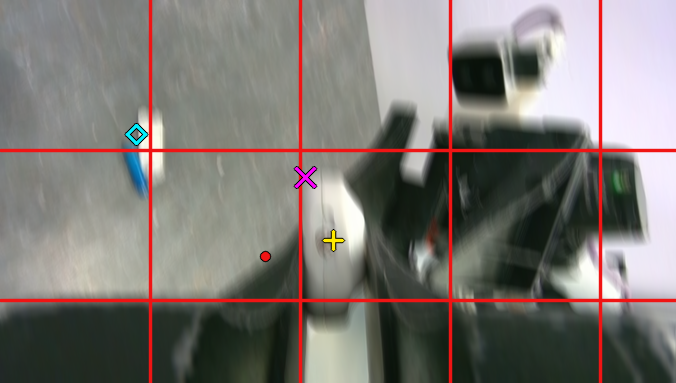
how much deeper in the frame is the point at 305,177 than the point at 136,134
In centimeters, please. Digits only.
22.8
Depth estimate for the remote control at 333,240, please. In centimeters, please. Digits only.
10.6
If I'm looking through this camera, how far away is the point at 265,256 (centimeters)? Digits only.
48.2
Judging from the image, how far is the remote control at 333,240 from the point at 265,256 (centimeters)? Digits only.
39.8
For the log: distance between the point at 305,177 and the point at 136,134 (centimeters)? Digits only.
26.9
